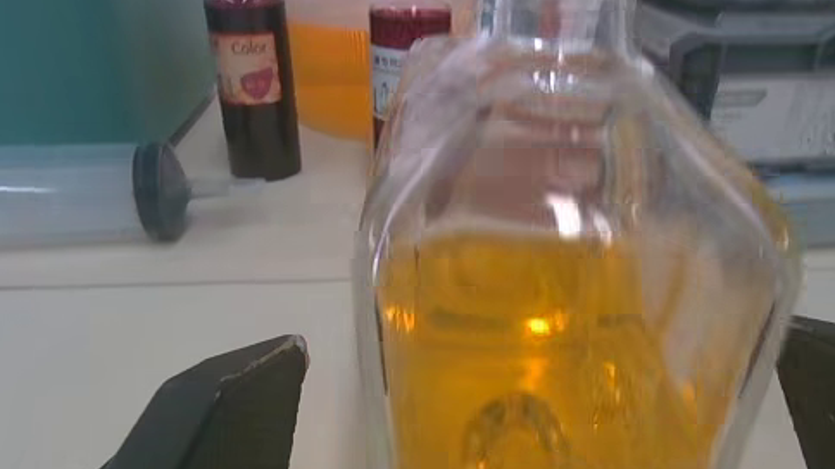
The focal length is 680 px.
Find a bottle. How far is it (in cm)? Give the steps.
Location: (244, 9)
Edges: (210, 32), (285, 20)
Span in pixels = √((285 - 210)² + (32 - 20)²) = 76 px
Physical span ≈ 3.6 cm
Depth = focal length × physical span / span in pixels = 680 × 3.6 / 76 = 32.2 cm
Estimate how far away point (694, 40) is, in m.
0.274
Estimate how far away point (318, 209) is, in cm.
33.1
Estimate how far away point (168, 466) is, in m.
0.063
